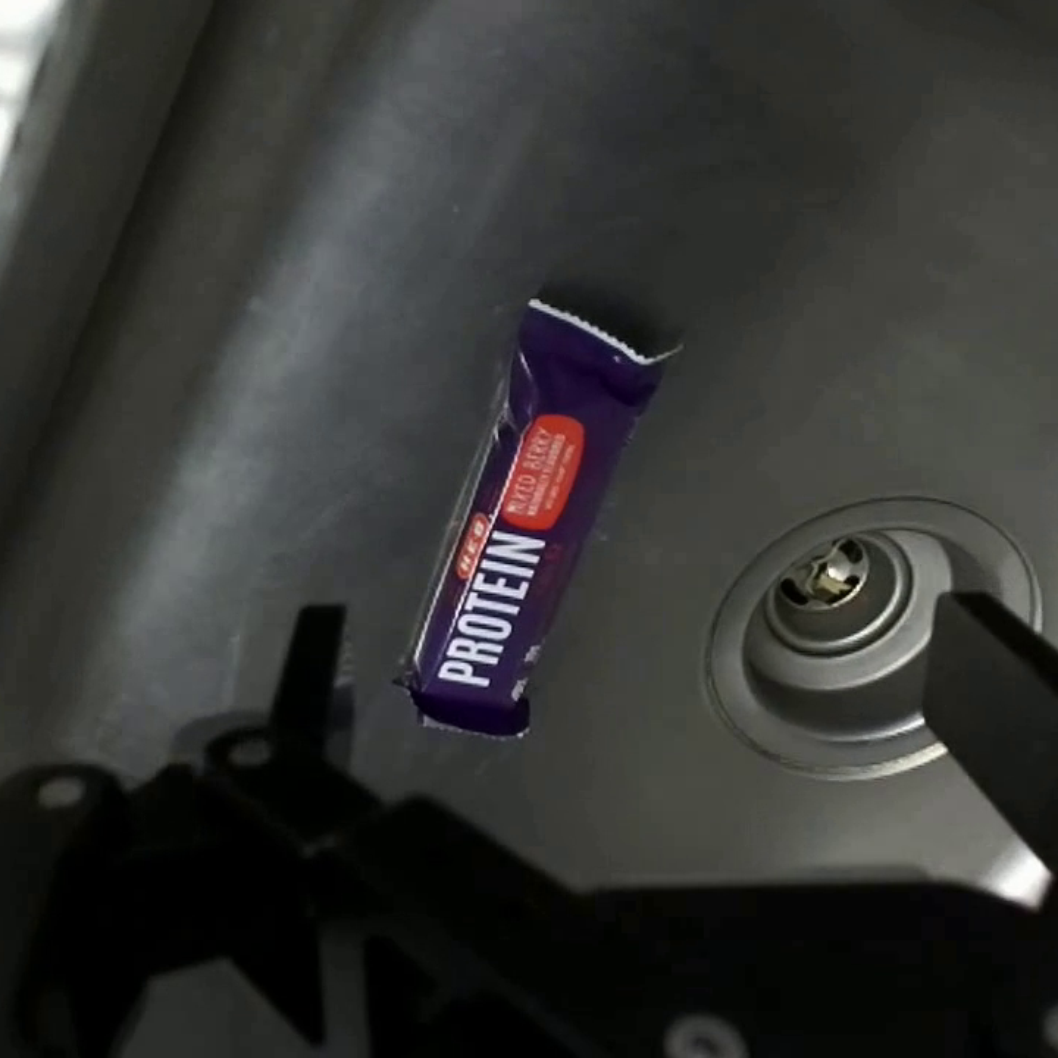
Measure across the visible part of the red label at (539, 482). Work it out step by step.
Actual size ≈ 3.7 cm
Opposite edges: (523, 528), (564, 416)
Size in the image = sqrt((564 - 523)^2 + (528 - 416)^2) = 119 px
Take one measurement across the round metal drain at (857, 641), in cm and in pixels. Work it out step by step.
Actual size ≈ 11.2 cm
Opposite edges: (770, 756), (960, 507)
Size in the image = sqrt((960 - 770)^2 + (756 - 507)^2) = 313 px
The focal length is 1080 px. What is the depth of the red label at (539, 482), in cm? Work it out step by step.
Depth = focal length * actual size / size in the image = 1080 * 3.7 / 119 = 33.6 cm
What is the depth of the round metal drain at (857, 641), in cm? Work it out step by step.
Depth = focal length * actual size / size in the image = 1080 * 11.2 / 313 = 38.6 cm
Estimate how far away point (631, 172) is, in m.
0.292
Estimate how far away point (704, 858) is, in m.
0.417
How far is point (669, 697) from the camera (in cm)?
38.1
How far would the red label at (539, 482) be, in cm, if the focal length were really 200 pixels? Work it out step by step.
Depth = focal length * actual size / size in the image = 200 * 3.7 / 119 = 6.2 cm
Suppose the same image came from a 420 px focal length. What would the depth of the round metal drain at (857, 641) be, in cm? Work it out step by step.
Depth = focal length * actual size / size in the image = 420 * 11.2 / 313 = 15.0 cm
